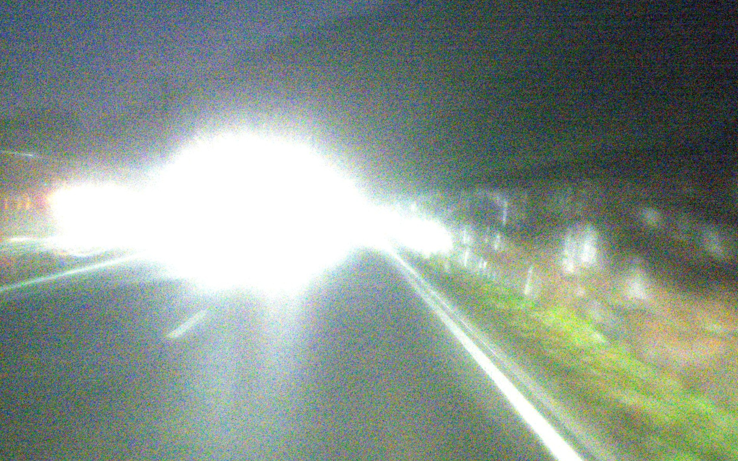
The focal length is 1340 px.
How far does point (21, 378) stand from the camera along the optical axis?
39.4ft

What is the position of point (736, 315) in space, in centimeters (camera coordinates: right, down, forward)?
(248, 57, 904)

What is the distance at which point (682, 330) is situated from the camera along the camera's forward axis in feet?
35.0

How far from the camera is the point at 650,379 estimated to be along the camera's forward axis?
35.4 ft

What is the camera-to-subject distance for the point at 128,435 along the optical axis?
29.5ft

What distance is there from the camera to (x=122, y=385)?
11.3m

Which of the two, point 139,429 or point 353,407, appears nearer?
point 139,429

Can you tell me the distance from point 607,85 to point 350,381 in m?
32.2

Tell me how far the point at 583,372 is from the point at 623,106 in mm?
29238

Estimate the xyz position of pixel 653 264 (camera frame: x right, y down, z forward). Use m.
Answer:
(2.48, 0.30, 11.69)

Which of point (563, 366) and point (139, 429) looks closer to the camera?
point (139, 429)

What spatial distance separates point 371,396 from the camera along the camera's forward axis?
432 inches

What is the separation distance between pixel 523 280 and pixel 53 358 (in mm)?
8966

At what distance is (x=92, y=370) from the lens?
39.7ft

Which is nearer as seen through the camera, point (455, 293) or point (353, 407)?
point (353, 407)

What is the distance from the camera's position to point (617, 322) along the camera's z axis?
12.9 metres

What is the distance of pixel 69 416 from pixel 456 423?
2.79m

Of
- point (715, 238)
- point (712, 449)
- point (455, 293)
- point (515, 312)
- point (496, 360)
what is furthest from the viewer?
point (455, 293)

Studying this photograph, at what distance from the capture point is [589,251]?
1540 cm

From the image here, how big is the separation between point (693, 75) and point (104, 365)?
20.6 m

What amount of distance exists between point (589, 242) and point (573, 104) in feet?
114

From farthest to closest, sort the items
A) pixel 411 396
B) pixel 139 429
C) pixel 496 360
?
pixel 496 360
pixel 411 396
pixel 139 429

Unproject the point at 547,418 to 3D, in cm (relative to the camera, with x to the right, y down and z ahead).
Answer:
(133, 139, 998)
